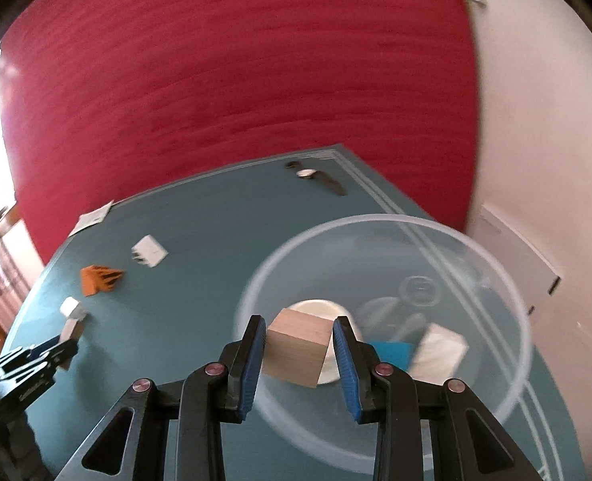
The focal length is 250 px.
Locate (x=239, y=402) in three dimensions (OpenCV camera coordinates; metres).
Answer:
(-0.017, 0.048, 0.060)

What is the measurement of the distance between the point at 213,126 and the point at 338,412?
0.596 meters

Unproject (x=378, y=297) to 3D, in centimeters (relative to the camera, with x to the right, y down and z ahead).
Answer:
(7.0, 4.8, 19.8)

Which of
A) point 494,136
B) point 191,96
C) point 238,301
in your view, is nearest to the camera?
point 238,301

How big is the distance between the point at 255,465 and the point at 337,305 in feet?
0.410

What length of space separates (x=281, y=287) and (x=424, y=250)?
0.146m

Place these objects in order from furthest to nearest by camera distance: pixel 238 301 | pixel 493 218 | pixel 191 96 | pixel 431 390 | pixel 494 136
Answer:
pixel 493 218
pixel 494 136
pixel 191 96
pixel 238 301
pixel 431 390

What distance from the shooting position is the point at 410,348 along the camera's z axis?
133 mm

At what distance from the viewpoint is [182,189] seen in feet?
1.629

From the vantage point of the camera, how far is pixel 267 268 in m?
0.201

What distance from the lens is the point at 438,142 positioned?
23.41 inches

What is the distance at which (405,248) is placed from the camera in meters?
0.233

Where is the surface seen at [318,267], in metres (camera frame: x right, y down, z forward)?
(0.021, 0.025, 0.228)

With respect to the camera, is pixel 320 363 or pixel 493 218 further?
pixel 493 218

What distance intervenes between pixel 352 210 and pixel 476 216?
696 mm

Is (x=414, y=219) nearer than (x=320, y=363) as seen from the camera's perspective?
No

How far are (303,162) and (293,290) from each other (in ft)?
1.190

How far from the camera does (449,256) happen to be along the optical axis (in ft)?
0.683

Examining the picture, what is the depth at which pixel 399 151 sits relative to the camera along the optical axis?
1.978 feet

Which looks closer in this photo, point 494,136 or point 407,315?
point 407,315

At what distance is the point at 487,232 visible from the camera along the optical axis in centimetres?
66.6

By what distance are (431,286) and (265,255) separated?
0.175 metres

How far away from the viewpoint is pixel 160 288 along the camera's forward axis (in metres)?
0.250
